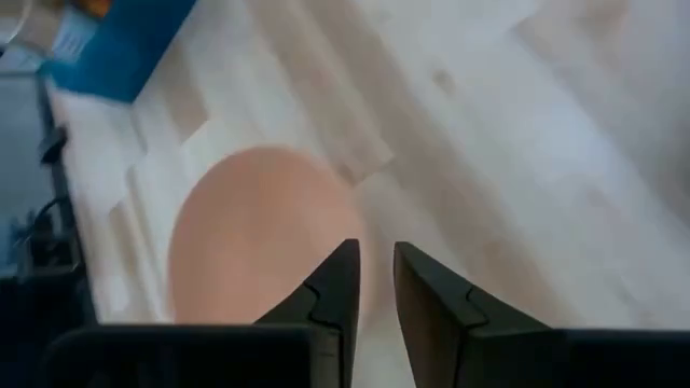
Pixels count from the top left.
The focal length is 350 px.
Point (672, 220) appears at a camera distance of 18.1 cm.
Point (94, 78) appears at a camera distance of 35.3 cm.
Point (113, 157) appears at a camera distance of 40.4 cm.
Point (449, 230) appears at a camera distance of 22.9 cm.
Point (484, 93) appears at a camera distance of 23.1 cm.
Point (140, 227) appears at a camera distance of 36.6 cm.
